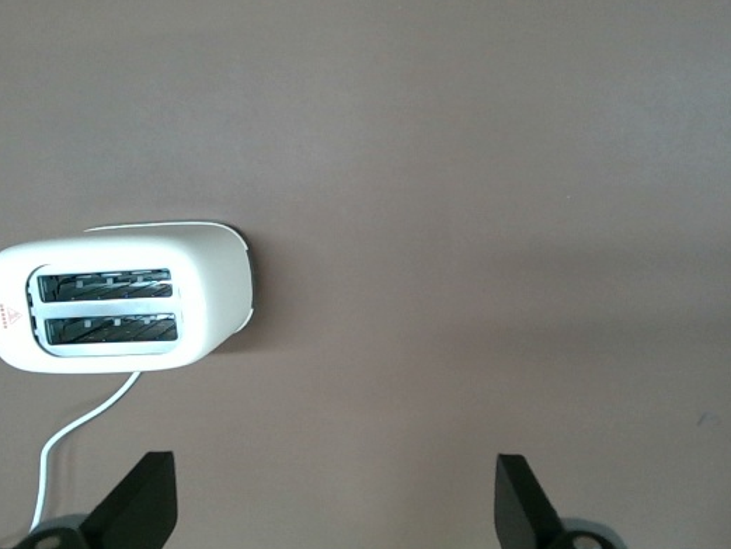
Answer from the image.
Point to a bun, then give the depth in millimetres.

no bun visible

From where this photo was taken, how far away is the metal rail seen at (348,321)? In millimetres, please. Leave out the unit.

not in frame

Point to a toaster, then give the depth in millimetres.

(112,296), 532 millimetres

